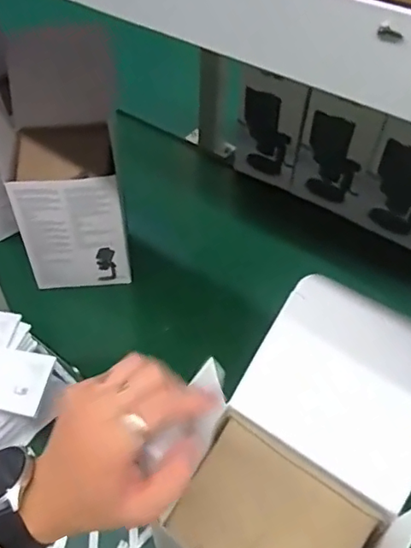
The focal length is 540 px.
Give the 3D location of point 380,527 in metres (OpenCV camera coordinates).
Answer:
(0.128, 0.189, 0.443)

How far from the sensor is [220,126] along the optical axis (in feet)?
3.29

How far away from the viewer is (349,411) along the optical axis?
1.518 feet

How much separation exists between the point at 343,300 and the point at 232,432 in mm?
147

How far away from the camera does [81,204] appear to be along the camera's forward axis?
2.333 ft

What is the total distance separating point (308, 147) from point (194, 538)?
0.65 metres

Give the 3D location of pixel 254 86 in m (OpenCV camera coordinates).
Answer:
(0.074, -0.302, 0.870)

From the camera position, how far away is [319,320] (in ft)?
1.56

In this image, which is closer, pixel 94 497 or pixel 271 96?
pixel 94 497

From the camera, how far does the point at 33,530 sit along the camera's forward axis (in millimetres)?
343

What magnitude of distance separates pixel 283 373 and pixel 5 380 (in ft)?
1.13

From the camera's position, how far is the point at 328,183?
0.93 meters

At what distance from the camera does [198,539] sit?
436 mm

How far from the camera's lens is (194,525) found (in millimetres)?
443

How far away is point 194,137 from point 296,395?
717mm

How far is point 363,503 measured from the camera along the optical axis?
44.9cm

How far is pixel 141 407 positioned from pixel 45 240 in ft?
1.60

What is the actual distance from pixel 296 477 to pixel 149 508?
0.532ft

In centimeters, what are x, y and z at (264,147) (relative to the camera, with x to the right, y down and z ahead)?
(9.8, -22.4, 95.9)
